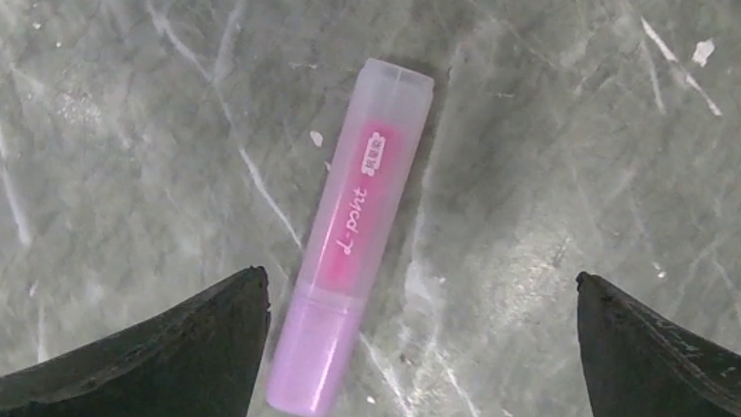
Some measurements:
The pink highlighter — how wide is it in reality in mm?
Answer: 23 mm
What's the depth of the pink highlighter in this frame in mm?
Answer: 189 mm
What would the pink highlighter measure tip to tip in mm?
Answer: 117 mm
